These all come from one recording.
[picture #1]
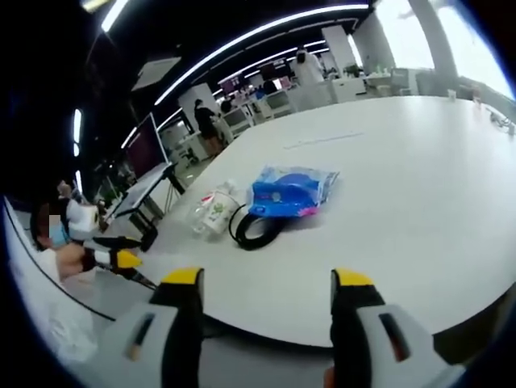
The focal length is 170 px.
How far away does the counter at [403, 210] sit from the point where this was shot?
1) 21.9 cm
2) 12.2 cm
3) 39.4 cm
1

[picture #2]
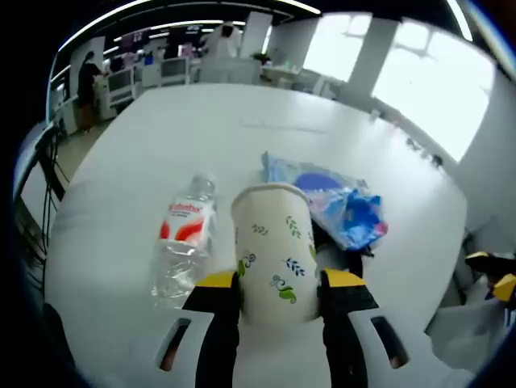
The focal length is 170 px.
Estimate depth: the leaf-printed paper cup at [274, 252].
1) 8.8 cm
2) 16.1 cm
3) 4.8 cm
1

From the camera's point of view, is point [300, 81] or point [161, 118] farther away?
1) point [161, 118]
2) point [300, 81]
2

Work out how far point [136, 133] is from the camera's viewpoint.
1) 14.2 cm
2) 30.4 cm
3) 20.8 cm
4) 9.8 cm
2

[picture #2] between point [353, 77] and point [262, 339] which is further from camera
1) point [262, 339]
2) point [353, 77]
2

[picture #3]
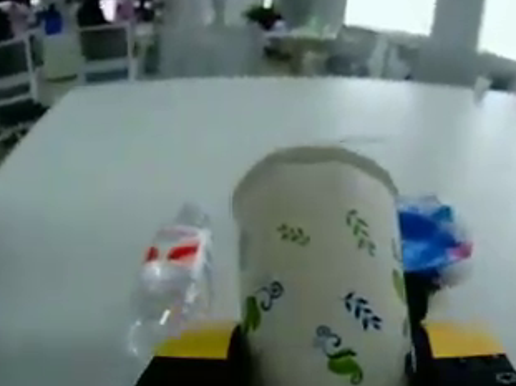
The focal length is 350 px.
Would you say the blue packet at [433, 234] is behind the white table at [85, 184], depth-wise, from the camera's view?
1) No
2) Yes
1

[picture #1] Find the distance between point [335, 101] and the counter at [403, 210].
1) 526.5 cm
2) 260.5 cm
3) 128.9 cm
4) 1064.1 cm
3

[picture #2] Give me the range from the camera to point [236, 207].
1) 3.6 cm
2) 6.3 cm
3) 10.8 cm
3

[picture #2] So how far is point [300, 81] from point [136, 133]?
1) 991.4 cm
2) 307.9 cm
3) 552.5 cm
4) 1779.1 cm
2

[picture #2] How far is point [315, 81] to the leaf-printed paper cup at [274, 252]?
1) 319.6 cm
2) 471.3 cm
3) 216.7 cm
1

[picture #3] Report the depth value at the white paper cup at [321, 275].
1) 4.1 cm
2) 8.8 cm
2

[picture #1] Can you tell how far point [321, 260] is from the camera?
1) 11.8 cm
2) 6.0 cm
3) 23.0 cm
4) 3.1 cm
3

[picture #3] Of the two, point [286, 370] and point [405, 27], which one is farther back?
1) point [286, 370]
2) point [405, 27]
2

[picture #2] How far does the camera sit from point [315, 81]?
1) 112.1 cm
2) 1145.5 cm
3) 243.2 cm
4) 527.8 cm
3

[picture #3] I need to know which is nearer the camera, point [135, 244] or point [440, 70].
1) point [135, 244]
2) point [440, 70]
1

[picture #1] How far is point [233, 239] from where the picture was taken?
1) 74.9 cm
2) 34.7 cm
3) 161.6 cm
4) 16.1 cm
2

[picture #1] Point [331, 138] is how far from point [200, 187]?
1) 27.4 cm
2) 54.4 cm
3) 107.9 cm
2

